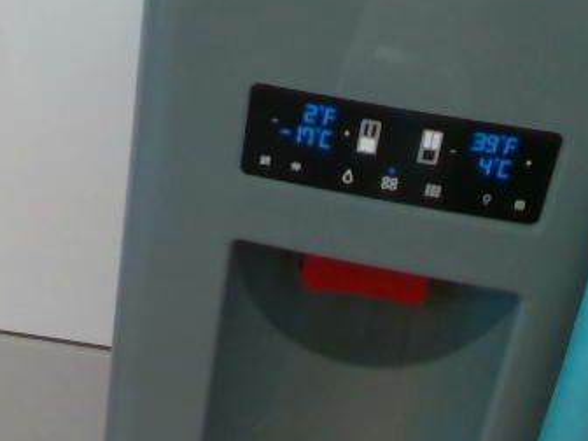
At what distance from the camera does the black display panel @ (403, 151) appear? Roughly 11.5 inches.
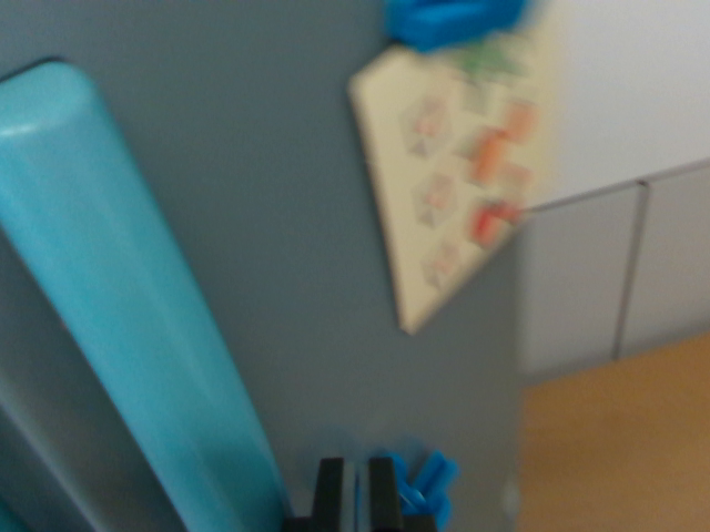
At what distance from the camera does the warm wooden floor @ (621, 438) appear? Roughly 18.3 inches.
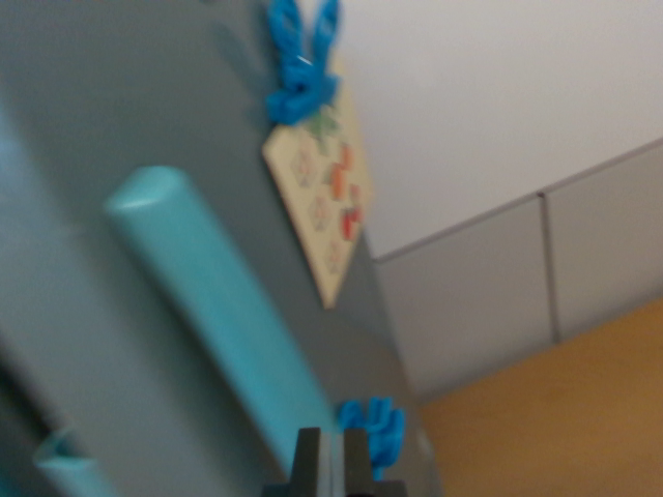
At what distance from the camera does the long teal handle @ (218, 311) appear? Roughly 7.5 inches.
